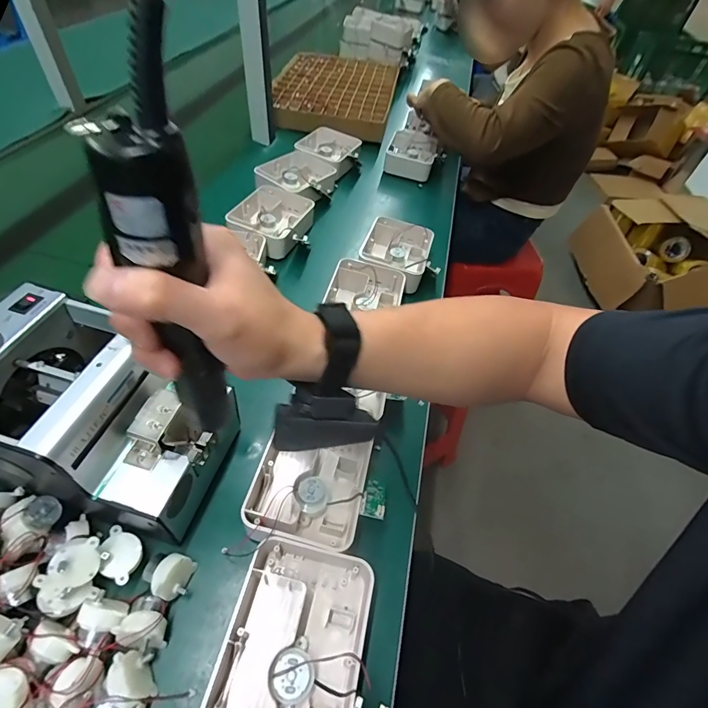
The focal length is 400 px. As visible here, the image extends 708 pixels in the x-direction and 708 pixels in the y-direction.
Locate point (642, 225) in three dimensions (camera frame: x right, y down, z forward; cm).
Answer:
(122.0, -54.4, 167.1)

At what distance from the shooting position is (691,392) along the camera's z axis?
228mm

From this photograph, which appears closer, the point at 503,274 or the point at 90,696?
the point at 90,696

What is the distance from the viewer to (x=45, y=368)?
0.297 metres

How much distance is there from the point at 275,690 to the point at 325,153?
794 millimetres

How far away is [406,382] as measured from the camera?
300 mm

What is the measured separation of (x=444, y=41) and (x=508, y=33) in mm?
885

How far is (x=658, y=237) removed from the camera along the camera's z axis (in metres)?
1.679

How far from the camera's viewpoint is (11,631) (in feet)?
0.862

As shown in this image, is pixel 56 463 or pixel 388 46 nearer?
pixel 56 463

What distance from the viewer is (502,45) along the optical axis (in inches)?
36.32

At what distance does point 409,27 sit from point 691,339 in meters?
1.238

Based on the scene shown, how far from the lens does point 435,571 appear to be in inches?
17.58

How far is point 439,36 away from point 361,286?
1545 mm

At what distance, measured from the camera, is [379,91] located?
952 mm

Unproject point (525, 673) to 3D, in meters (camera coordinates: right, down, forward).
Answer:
(0.168, 0.312, 0.386)

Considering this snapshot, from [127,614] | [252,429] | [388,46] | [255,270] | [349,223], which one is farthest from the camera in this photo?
[388,46]

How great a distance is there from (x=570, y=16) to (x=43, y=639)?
108.8 cm

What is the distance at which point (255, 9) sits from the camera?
2.151ft

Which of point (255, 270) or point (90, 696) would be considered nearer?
point (255, 270)

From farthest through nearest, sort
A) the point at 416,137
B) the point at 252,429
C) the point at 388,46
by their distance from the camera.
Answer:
the point at 388,46
the point at 416,137
the point at 252,429

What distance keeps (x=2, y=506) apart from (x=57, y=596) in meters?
0.096

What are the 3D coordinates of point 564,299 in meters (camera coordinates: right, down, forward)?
(1.298, -0.338, 2.434)
